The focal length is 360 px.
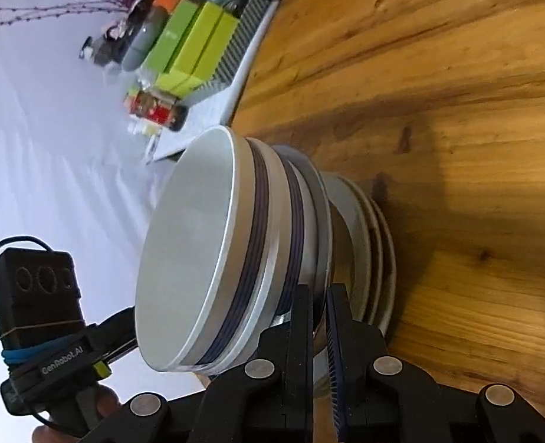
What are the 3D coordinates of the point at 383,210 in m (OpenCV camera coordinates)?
(0.069, -0.007, 0.219)

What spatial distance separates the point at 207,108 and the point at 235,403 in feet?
2.252

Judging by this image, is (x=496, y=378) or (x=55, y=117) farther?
(x=55, y=117)

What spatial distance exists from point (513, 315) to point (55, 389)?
258 mm

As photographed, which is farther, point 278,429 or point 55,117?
point 55,117

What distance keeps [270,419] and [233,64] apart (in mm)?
619

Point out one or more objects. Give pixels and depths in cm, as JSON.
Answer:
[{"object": "cameras", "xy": [38, 299], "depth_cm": 22.5}]

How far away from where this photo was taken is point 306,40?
1.286ft

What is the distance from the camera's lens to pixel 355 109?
10.78 inches

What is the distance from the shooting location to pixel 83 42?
1.027 metres

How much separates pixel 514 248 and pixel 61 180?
1279 mm

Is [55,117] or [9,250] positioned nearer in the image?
[9,250]

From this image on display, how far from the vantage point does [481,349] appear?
5.45 inches

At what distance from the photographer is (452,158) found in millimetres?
182

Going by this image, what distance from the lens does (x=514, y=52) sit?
15.6 centimetres

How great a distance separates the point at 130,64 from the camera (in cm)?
66.0

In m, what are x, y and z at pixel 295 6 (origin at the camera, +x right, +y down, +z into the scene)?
(0.028, -0.315, 0.466)

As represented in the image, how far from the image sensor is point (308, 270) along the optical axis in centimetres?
12.7
